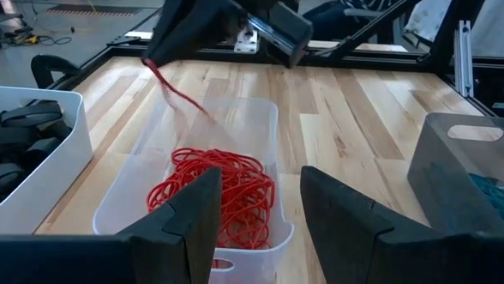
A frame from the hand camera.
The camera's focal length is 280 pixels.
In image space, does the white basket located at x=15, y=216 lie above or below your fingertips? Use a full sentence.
The white basket located at x=15, y=216 appears below the fingertips in the image.
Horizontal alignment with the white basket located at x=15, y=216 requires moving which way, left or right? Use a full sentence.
To reach the white basket located at x=15, y=216, the hand has to go left.
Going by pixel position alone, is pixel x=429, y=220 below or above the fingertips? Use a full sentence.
In the picture, pixel x=429, y=220 is below the fingertips.
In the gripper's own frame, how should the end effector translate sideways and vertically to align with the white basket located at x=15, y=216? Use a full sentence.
The in-plane displacement from the gripper axis to the white basket located at x=15, y=216 amounts to 21 centimeters to the left and 10 centimeters down.
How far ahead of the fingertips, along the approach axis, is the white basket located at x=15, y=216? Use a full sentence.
Along the tool axis, the white basket located at x=15, y=216 sits beyond the tool tip by 10 centimeters.
